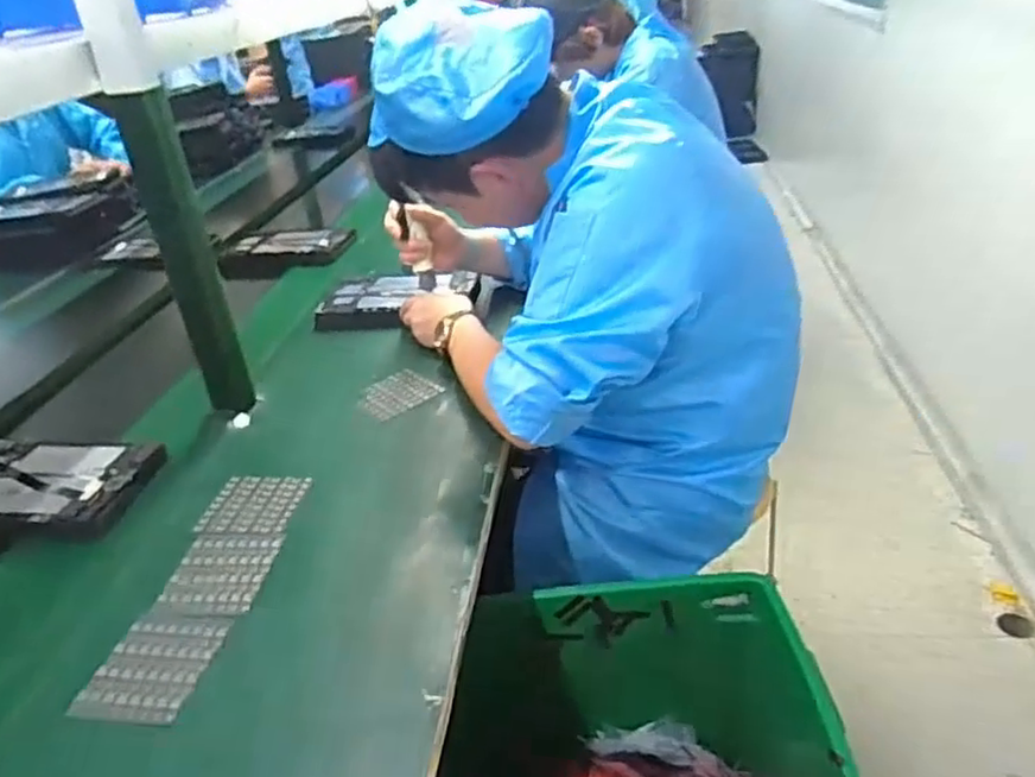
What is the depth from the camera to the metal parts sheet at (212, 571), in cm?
76.1
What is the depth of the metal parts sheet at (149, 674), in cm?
66.8
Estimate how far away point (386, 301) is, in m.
1.224
